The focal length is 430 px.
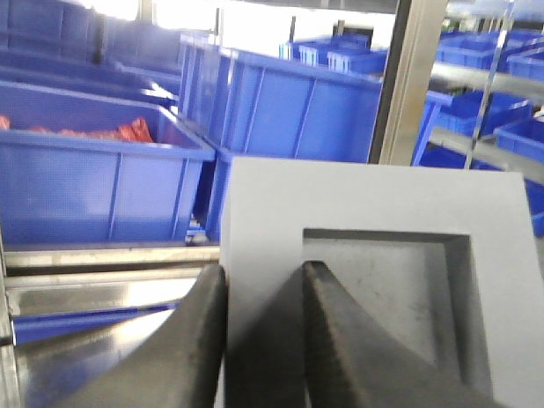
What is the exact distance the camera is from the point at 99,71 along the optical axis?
1.315 meters

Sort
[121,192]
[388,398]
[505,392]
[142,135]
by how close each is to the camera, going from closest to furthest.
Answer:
[388,398] → [505,392] → [121,192] → [142,135]

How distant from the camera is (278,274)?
116 mm

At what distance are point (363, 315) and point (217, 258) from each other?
65.9cm

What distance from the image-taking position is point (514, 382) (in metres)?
0.119

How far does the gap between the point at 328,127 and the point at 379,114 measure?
0.323ft

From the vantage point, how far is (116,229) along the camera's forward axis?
69.6 cm

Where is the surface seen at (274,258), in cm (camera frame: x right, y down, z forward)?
(0.1, 1.5, 11.8)

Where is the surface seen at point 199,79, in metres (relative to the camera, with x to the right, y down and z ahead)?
(-0.146, -0.249, 0.862)

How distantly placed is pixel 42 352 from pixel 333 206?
1.785ft

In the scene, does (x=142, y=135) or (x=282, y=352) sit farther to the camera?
(x=142, y=135)

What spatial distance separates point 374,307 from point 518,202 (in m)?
0.058

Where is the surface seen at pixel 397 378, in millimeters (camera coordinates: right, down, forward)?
(19, 27, 69)

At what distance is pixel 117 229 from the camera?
69.6 centimetres

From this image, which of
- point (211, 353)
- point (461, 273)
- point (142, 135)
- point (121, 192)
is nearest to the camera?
point (211, 353)

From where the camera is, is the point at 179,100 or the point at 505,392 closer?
the point at 505,392

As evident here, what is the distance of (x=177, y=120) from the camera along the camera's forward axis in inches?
34.86

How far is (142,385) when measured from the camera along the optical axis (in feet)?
0.215

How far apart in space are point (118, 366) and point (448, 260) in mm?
110

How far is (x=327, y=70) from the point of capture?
0.728 metres

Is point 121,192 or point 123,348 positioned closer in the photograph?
point 123,348

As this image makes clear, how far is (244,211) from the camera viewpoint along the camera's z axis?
0.391 feet

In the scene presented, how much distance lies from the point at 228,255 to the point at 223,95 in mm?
672
